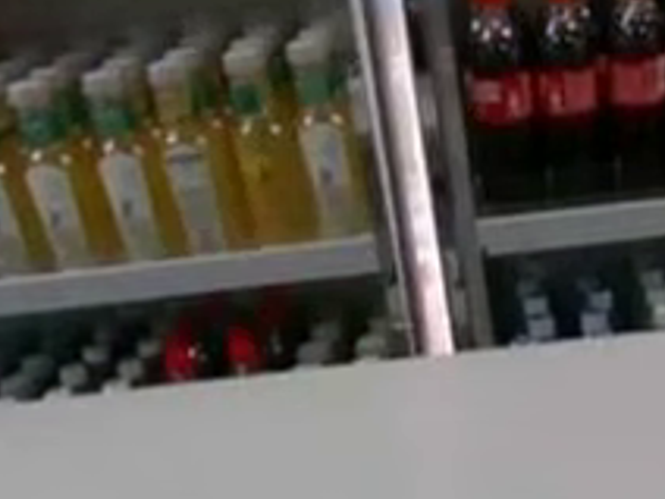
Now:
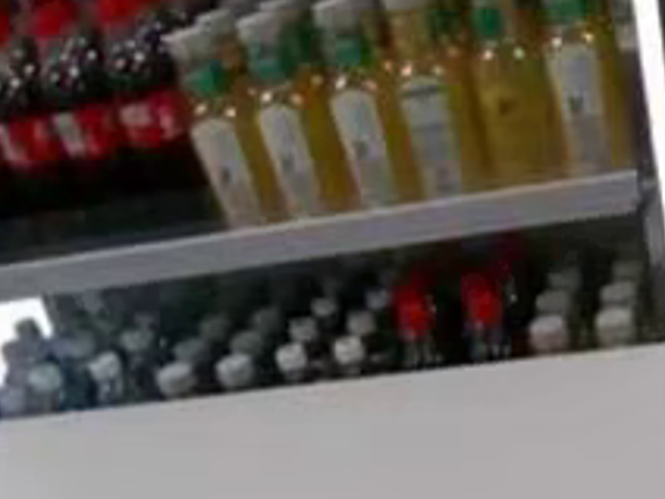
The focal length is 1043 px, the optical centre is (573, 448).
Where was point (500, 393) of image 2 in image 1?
[212, 402]
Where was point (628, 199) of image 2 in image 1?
[376, 261]
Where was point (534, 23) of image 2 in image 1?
[289, 103]
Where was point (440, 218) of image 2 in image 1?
[205, 272]
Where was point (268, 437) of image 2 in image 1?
[9, 438]
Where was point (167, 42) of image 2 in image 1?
out of view
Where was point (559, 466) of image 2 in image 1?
[248, 451]
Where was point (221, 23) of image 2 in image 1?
out of view
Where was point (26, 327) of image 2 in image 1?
out of view
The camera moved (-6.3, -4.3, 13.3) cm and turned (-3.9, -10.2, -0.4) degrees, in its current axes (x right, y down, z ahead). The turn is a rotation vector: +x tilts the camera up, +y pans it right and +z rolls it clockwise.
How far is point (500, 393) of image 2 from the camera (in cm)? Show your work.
Same point in image 1: (212, 402)
Lens distortion: small
With the camera's turn undone = (212, 402) rotated by (3.9, 10.2, 0.4) degrees = (409, 332)
Disparity in x = 409 - 500 = -91 px
Pixels from centre = 409 - 573 = -164 px
Depth = (focal length * move right - pixels from centre * move ahead) / disparity = (1043 * (-6.3) - (-164) * 13.3) / (-91) = (-6570.9 - (-2181.2)) / (-91) = -4389.7 / (-91) = 48.2 cm
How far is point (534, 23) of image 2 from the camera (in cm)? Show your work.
Same point in image 1: (289, 103)
Lens distortion: small
With the camera's turn undone = (289, 103) rotated by (3.9, 10.2, 0.4) degrees = (479, 33)
Disparity in x = 479 - 534 = -55 px
Pixels from centre = 479 - 573 = -94 px
Depth = (focal length * move right - pixels from centre * move ahead) / disparity = (1043 * (-6.3) - (-94) * 13.3) / (-55) = (-6570.9 - (-1250.2)) / (-55) = -5320.7 / (-55) = 96.7 cm
